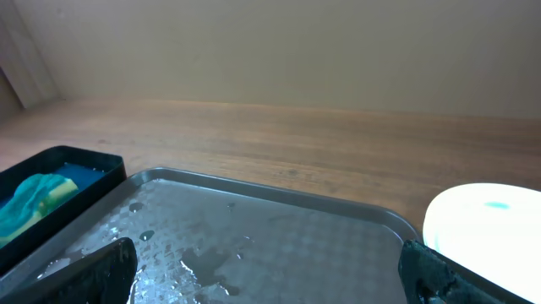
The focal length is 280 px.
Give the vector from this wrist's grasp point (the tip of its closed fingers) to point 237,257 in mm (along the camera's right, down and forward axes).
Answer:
(-33, 80, 202)

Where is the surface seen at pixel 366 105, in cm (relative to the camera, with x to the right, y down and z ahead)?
(21.2, -9.7, 59.0)

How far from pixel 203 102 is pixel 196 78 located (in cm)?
6.2

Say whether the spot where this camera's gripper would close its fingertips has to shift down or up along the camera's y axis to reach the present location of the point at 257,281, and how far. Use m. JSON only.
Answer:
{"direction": "down", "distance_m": 0.094}

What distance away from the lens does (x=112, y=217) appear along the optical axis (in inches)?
14.49

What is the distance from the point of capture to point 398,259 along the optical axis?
27.6cm

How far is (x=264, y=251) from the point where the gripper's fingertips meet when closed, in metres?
0.218

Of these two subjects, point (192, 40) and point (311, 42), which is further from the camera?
point (192, 40)

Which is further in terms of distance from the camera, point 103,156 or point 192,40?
point 192,40

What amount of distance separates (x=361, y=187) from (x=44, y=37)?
979 millimetres

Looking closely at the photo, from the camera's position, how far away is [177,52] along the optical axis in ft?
2.231

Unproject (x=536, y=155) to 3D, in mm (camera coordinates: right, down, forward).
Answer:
(399, 7, 405)

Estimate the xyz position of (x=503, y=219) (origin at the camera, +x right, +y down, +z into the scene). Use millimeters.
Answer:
(257, 76, 297)

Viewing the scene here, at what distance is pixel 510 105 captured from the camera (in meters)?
0.499

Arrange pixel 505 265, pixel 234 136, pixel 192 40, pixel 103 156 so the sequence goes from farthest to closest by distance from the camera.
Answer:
1. pixel 192 40
2. pixel 234 136
3. pixel 103 156
4. pixel 505 265

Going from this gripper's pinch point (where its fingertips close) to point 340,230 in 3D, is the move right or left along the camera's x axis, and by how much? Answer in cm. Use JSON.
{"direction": "right", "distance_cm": 8.3}

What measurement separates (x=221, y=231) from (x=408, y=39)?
46.8 centimetres

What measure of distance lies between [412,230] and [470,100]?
36.8 cm

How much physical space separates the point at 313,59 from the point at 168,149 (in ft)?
1.135

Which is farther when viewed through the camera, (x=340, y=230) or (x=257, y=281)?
(x=340, y=230)

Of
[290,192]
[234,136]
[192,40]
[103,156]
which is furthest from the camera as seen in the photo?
[192,40]

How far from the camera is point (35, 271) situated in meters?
0.303

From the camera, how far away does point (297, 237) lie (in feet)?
1.022

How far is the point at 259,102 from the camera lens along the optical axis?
0.676 m

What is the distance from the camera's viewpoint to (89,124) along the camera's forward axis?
26.41 inches

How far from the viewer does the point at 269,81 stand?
0.638 metres

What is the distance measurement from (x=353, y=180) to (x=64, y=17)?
861mm
